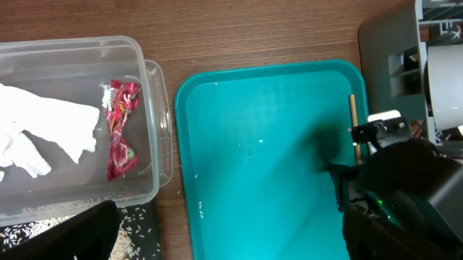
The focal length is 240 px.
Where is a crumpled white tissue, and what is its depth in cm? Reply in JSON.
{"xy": [43, 133], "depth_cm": 30.7}
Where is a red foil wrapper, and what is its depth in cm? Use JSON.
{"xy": [121, 154], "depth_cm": 32.3}
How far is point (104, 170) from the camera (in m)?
0.335
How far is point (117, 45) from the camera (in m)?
0.255
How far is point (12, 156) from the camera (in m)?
0.306
